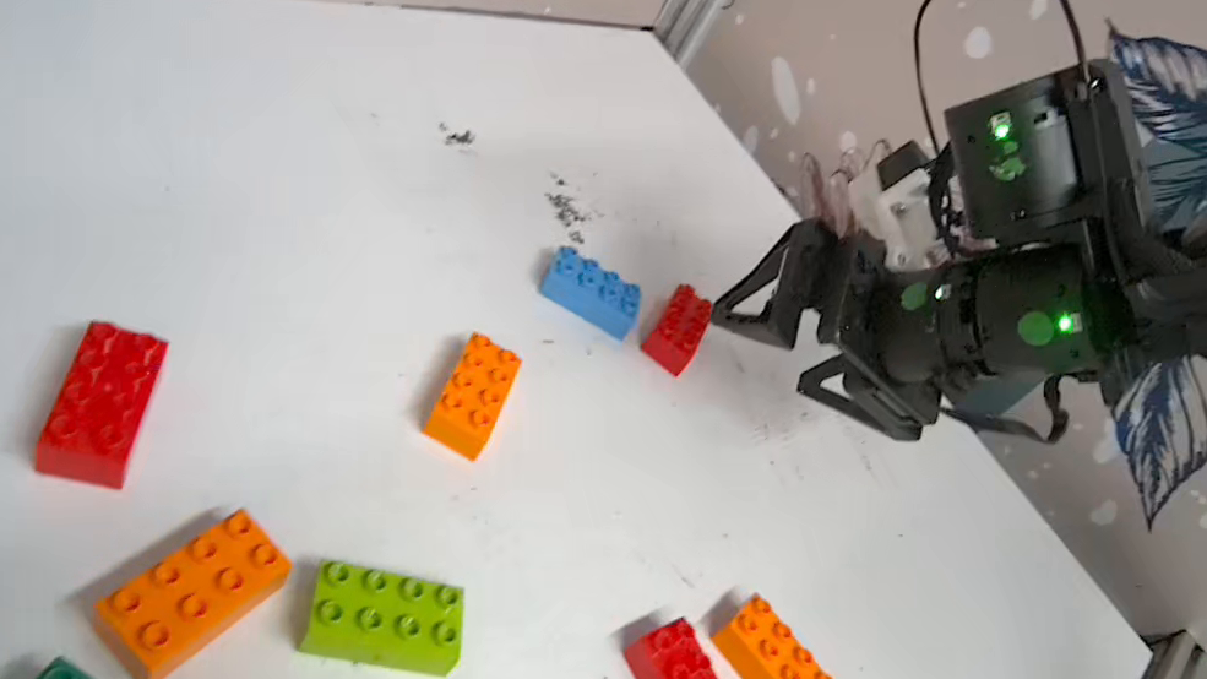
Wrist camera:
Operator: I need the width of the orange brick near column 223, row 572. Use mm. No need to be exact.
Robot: around 34 millimeters
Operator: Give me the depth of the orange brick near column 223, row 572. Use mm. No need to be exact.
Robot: around 319 millimeters
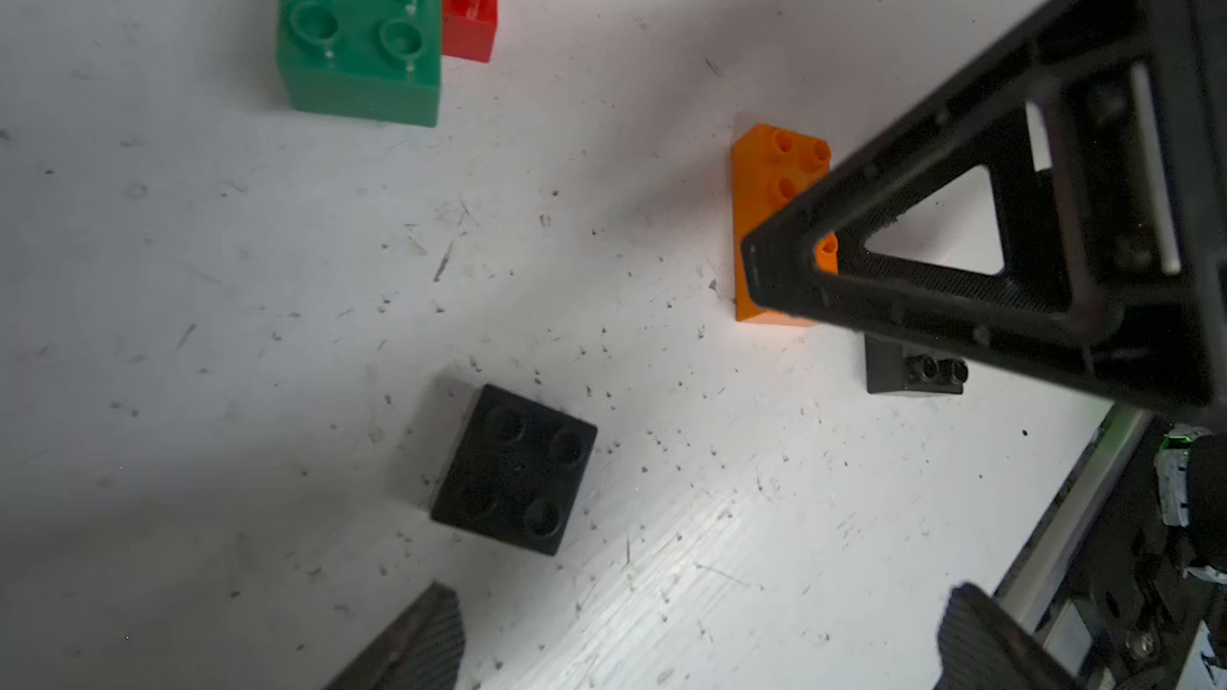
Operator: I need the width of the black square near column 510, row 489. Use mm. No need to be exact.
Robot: around 31 millimeters
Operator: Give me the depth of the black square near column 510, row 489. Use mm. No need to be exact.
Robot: around 137 millimeters
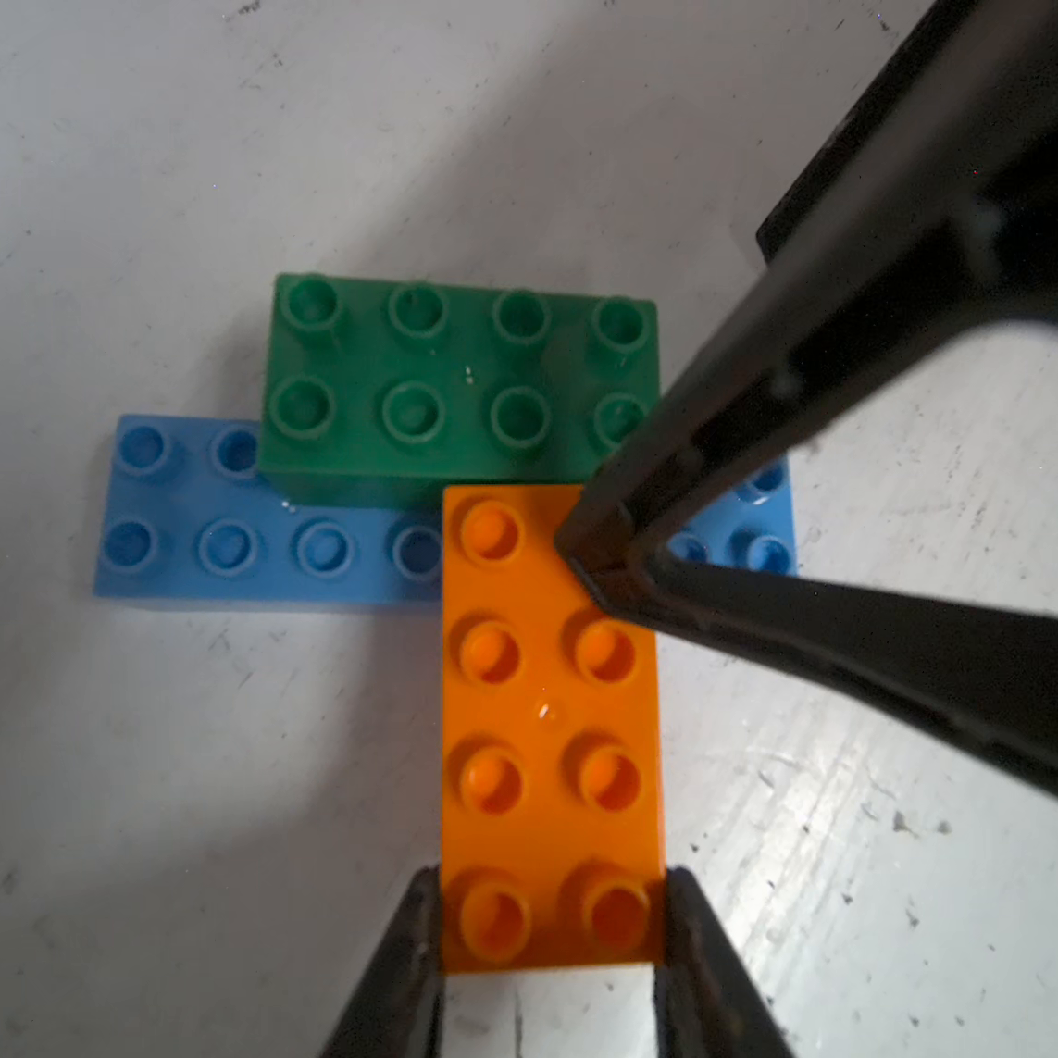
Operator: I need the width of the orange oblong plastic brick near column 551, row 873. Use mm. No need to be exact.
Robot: around 31 millimeters
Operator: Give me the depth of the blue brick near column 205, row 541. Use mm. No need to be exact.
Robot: around 107 millimeters
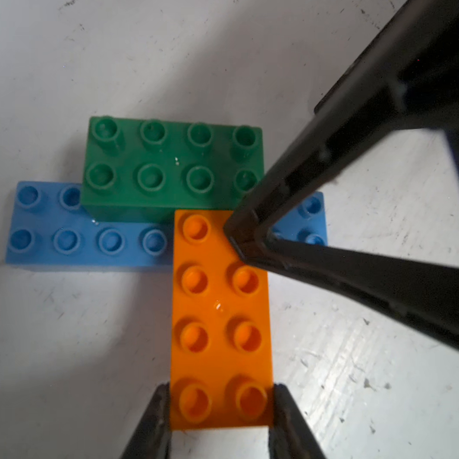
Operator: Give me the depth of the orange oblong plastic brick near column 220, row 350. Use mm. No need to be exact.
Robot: around 88 millimeters
